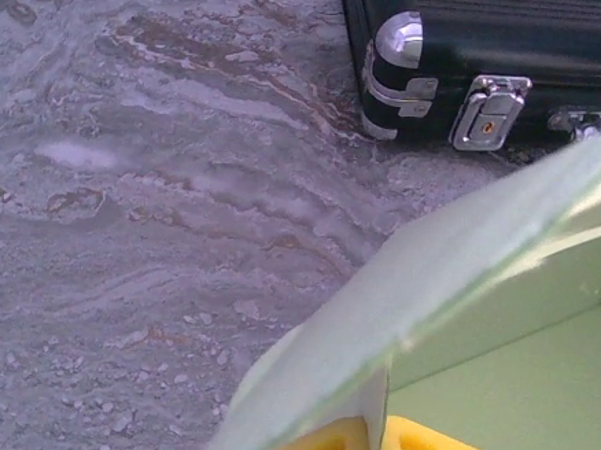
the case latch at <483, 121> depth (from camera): 9 in
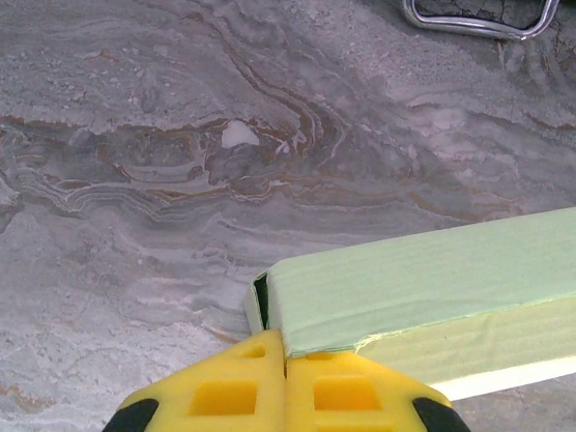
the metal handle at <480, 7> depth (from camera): 11 in
